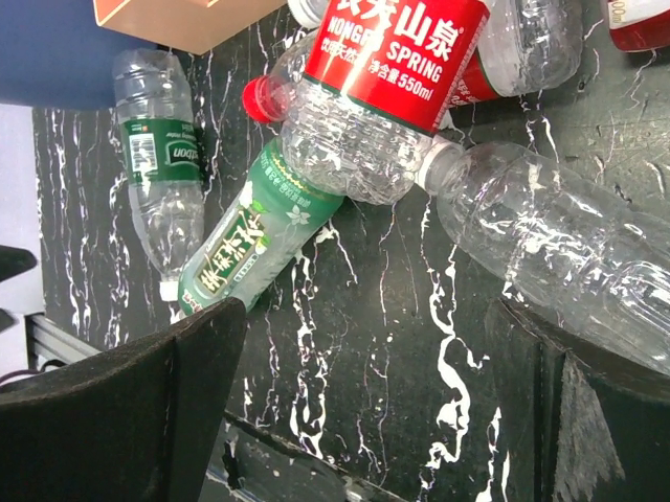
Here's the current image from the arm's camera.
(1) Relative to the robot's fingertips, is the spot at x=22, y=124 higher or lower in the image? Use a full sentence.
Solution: In the image, the spot at x=22, y=124 appears higher than the robot's fingertips.
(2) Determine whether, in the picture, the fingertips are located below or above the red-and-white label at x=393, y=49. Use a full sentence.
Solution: The fingertips appear below the red-and-white label at x=393, y=49 in the picture.
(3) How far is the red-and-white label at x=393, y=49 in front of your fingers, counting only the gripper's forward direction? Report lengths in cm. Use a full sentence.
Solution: Only counting the approach direction, the red-and-white label at x=393, y=49 is forward of the fingertip plane by 8.1 cm.
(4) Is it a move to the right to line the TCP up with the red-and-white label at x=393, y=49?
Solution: Yes.
